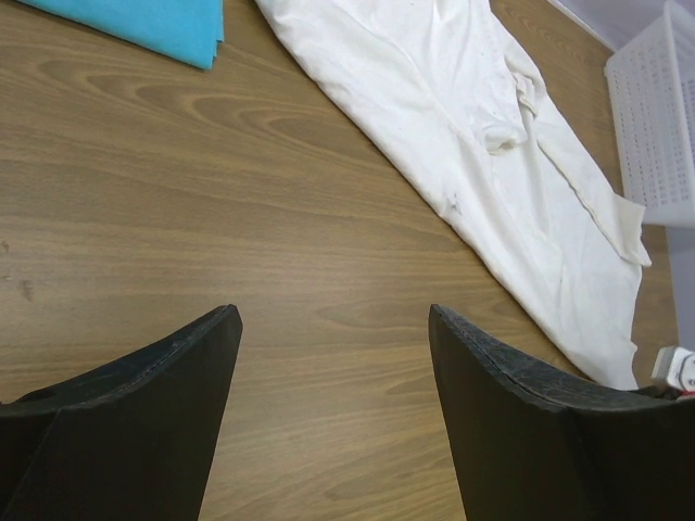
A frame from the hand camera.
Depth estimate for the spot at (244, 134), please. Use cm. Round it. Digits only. 31
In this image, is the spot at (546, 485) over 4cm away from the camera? Yes.
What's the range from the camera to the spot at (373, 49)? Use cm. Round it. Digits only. 38
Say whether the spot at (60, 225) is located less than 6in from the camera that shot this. No.
